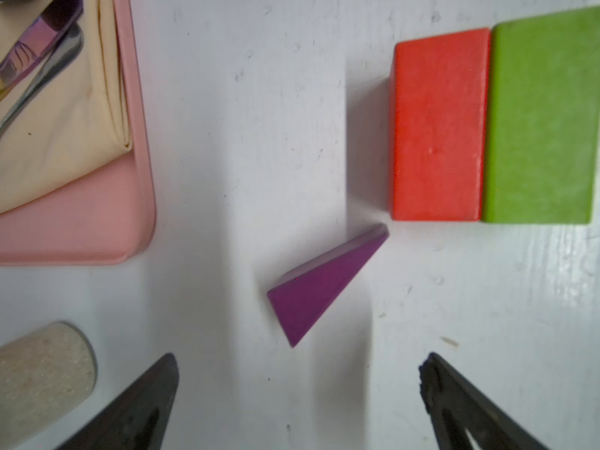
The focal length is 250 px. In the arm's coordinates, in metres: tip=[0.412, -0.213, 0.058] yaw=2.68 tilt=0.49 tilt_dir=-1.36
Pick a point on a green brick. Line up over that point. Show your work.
Green brick: at (546, 50)
Spot straight below the gripper: (324, 310)
Gap right in the image ~ 0.074 m
Gap up in the image ~ 0.100 m
Image right, in the arm's axes = (cos(yaw), sin(yaw)) = (cos(2.68), sin(2.68)) = (-0.895, 0.445)
Image up, in the arm's axes = (-sin(yaw), cos(yaw)) = (-0.445, -0.895)
Move = gap right * image right + gap up * image up = 0.074 * (-0.895, 0.445) + 0.100 * (-0.445, -0.895) = (-0.111, -0.057) m
Target = tip + move = (0.412, -0.213) + (-0.111, -0.057) = (0.301, -0.270) m
Length of the move = sqrt((-0.111)**2 + (-0.057)**2) = 0.125 m
Lined up already (within 0.02 m)? 0.125 >= 0.02, so no
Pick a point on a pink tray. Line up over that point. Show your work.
Pink tray: at (91, 224)
Spot straight below the gripper: (324, 310)
Gap right in the image ~ -0.163 m
Gap up in the image ~ 0.040 m
Image right, in the arm's axes = (cos(yaw), sin(yaw)) = (cos(2.68), sin(2.68)) = (-0.895, 0.445)
Image up, in the arm's axes = (-sin(yaw), cos(yaw)) = (-0.445, -0.895)
Move = gap right * image right + gap up * image up = -0.163 * (-0.895, 0.445) + 0.040 * (-0.445, -0.895) = (0.128, -0.108) m
Target = tip + move = (0.412, -0.213) + (0.128, -0.108) = (0.540, -0.321) m
Length of the move = sqrt(0.128**2 + (-0.108)**2) = 0.167 m
Lined up already (within 0.02 m)? 0.167 >= 0.02, so no
